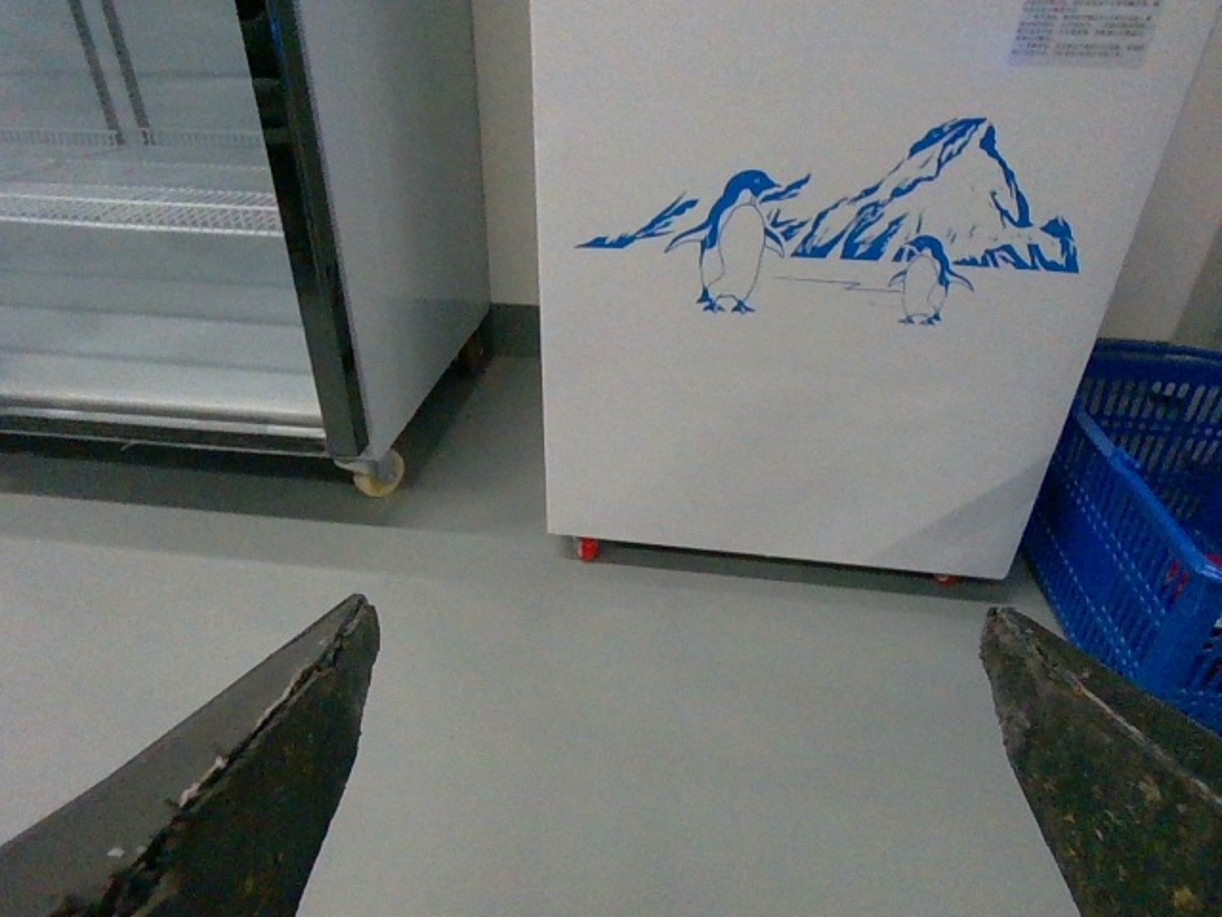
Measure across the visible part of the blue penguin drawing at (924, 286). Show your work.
True span ~ 6.7 cm
Edge pixels: (898, 251), (940, 308)
Span in pixels = sqrt((940 - 898)**2 + (308 - 251)**2) = 71 px
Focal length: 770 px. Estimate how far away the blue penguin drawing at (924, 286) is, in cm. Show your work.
Depth = focal length * true span / span in pixels = 770 * 6.7 / 71 = 72.7 cm
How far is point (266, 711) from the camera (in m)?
0.075
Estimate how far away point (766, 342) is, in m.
0.736
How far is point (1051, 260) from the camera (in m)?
0.655
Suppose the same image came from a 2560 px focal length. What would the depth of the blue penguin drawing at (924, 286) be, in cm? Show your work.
Depth = focal length * true span / span in pixels = 2560 * 6.7 / 71 = 241.6 cm
